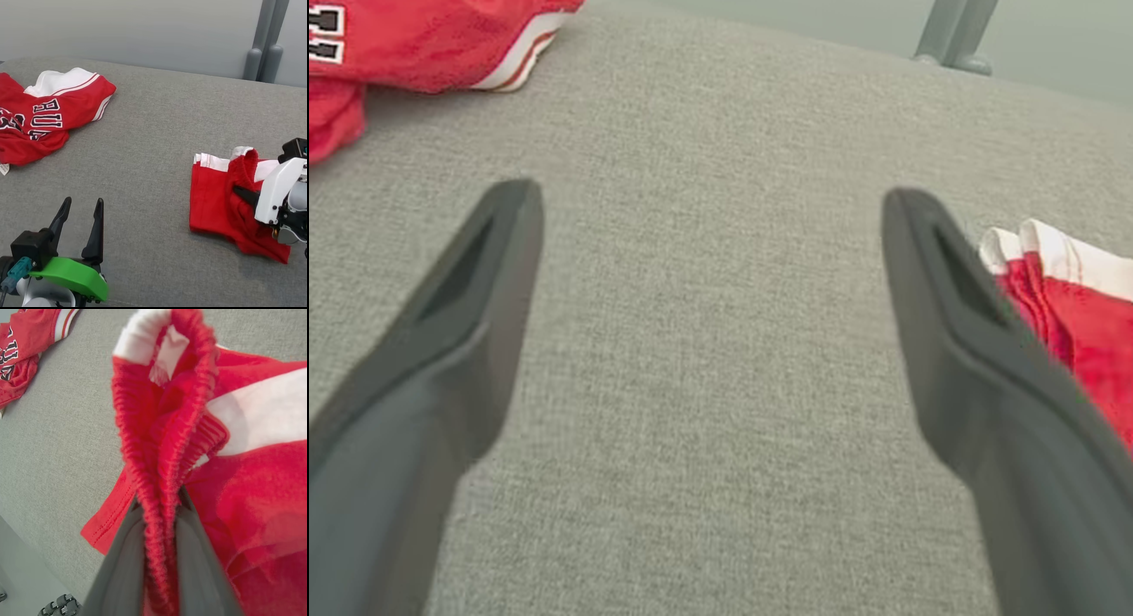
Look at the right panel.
Prompt: Quick one: depth of the spot at x=651, y=20 in centimeters?
Response: roughly 43.6 cm

Prompt: Depth estimate for the spot at x=749, y=289, please. Give it in centimeters.
Response: roughly 28.4 cm

Prompt: Work out how far the spot at x=586, y=372 is from the camera's viewpoint. Give it in centimeters.
Response: roughly 24.8 cm

